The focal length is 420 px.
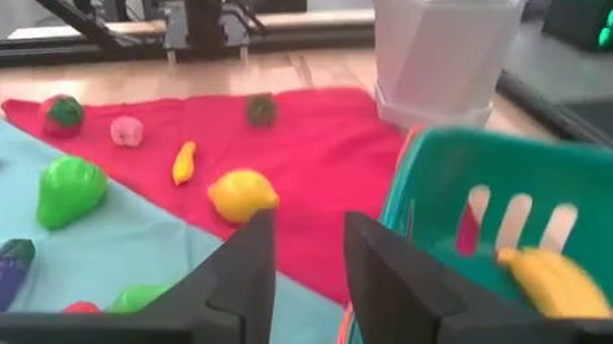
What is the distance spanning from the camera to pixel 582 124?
0.441 metres

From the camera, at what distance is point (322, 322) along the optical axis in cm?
26.6

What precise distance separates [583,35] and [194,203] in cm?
344.7

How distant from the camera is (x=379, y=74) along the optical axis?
48.0 cm

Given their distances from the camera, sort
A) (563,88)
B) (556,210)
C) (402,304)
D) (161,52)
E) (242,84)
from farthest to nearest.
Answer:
(563,88) > (161,52) > (242,84) > (556,210) > (402,304)

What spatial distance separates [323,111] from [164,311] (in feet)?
1.467

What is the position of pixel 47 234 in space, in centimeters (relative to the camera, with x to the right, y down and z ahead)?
(-20.4, 4.9, 31.3)

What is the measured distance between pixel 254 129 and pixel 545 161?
27.2cm

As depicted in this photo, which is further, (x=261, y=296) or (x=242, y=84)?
(x=242, y=84)

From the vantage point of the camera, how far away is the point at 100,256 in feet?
0.986

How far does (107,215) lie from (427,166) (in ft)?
0.822

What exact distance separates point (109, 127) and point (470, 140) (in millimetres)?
361

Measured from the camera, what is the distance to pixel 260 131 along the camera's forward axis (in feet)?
1.494

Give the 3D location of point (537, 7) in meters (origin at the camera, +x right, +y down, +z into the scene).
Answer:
(1.813, -1.303, 3.464)

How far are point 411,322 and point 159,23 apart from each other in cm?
79.8

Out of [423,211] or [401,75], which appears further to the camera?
[401,75]

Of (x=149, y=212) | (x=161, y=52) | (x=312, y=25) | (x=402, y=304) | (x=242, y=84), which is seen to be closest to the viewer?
(x=402, y=304)

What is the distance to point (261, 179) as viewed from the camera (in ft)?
1.098

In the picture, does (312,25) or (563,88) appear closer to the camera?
(312,25)

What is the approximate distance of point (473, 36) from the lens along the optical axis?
0.394m

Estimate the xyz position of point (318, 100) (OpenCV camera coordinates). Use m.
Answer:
(0.014, -0.087, 0.516)

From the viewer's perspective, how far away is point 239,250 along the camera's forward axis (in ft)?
0.267

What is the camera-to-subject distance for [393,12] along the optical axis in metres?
0.416
